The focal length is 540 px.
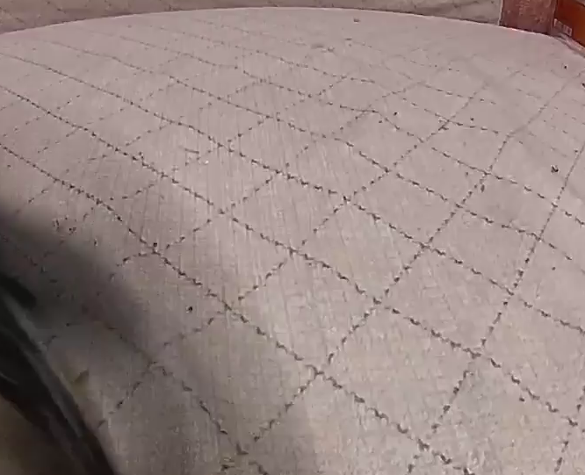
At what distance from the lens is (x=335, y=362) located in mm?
141

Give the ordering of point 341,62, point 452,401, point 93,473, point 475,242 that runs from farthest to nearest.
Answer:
point 341,62 > point 475,242 > point 452,401 > point 93,473

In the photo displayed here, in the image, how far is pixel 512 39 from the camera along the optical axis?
0.444m

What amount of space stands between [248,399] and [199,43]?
0.289m

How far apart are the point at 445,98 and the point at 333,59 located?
0.255 ft

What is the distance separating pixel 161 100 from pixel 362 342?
7.20 inches

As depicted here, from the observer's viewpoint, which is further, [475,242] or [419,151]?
[419,151]

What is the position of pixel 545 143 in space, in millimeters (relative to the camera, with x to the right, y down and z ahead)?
(133, -57, 266)

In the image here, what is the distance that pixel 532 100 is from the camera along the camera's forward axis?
12.41 inches

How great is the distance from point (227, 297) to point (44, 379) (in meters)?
0.058

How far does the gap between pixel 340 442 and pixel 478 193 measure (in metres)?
0.134

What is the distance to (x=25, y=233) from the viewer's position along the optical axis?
0.183 metres

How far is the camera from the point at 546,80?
359 millimetres

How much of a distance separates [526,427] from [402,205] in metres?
0.099

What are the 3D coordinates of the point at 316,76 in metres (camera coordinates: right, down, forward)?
(0.015, -0.094, 0.304)

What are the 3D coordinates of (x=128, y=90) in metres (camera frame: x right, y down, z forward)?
(-0.087, -0.085, 0.285)

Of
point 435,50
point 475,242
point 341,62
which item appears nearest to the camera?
point 475,242

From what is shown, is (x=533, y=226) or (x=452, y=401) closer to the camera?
(x=452, y=401)

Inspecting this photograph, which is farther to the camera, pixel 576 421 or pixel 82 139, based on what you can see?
pixel 82 139

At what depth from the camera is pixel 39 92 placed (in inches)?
11.43

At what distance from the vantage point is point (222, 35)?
373 mm

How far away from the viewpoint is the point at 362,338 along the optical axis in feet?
0.489

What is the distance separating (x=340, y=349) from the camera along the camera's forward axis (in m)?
0.145
